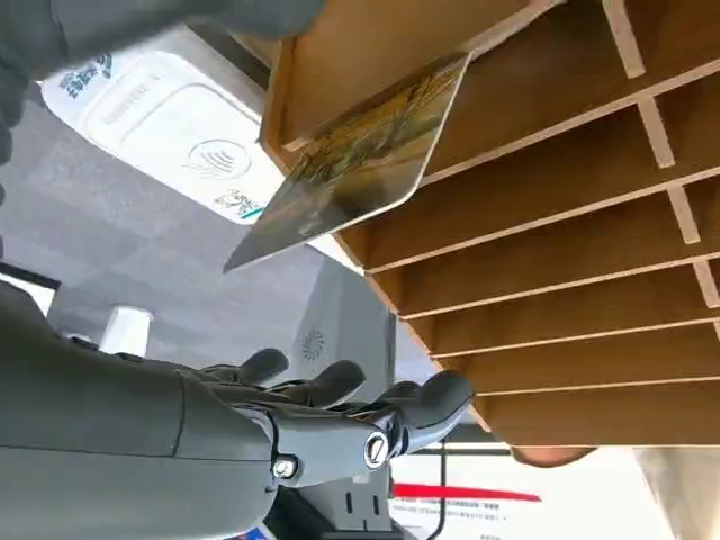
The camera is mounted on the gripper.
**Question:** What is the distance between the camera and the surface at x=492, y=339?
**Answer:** I'd estimate 20.5 cm.

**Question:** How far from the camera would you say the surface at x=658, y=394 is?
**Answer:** The camera is 21.2 cm from the surface at x=658, y=394.

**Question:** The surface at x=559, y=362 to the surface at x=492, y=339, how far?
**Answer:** Approximately 3.2 cm.

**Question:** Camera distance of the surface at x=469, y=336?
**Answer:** I'd say 21.3 cm.

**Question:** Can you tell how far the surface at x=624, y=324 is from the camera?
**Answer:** I'd estimate 17.5 cm.

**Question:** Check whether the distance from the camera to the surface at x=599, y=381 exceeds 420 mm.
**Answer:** no

